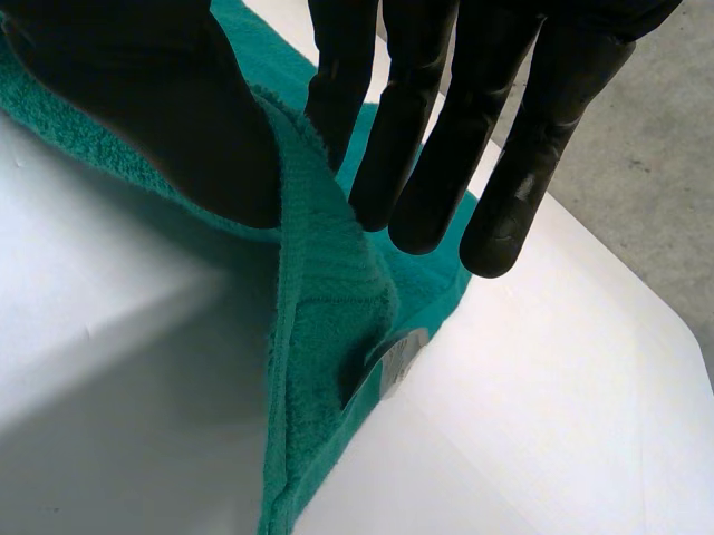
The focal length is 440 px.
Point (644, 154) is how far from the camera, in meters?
0.601m

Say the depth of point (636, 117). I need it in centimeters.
59.0cm

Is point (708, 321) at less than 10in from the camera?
no

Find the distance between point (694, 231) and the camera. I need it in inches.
23.8in

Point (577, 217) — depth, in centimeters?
66.6cm

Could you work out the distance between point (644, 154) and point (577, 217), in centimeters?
12.0cm

